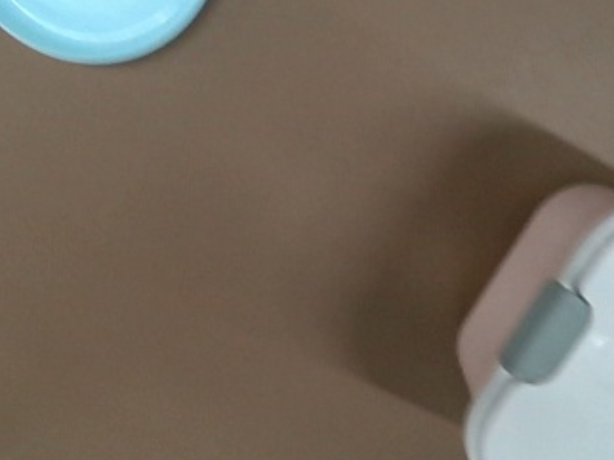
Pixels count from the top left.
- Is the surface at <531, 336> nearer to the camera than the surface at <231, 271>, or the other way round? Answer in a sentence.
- Of the surface at <231, 271> and the surface at <531, 336>, nearest the camera position is the surface at <531, 336>.
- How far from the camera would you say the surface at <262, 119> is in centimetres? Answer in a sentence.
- Seen from the camera, the surface at <262, 119> lies at a depth of 56.8 centimetres.
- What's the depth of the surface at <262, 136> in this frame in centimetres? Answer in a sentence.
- The distance between the lens and the surface at <262, 136> is 57.2 centimetres.
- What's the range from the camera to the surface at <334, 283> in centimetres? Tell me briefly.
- The depth of the surface at <334, 283> is 61.3 centimetres.
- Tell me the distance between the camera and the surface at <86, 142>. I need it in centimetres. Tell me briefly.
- The surface at <86, 142> sits 56.6 centimetres from the camera.
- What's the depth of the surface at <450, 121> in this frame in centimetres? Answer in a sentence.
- The surface at <450, 121> has a depth from the camera of 57.6 centimetres.
